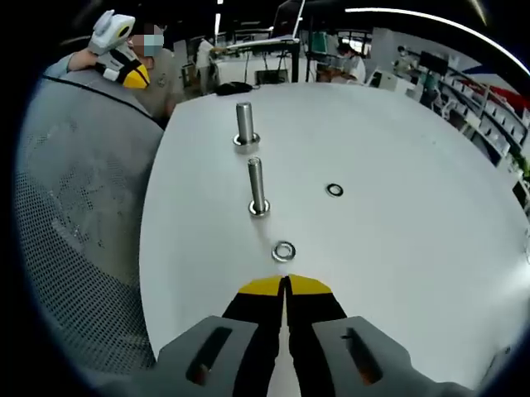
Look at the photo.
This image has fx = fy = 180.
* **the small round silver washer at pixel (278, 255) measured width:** 0.020 metres
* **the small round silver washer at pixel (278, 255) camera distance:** 0.139 metres
